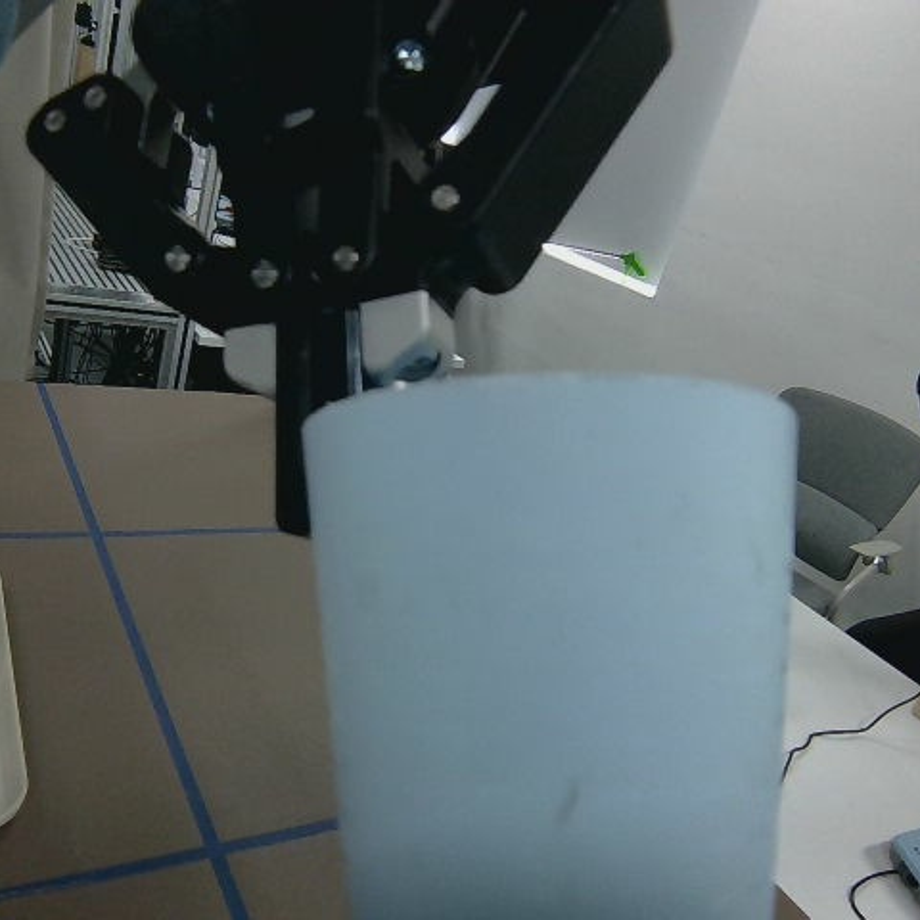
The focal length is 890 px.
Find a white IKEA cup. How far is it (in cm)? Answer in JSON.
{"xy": [552, 554], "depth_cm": 10.8}
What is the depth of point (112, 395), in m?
1.213
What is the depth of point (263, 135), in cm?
17.1
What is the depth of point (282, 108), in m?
0.169
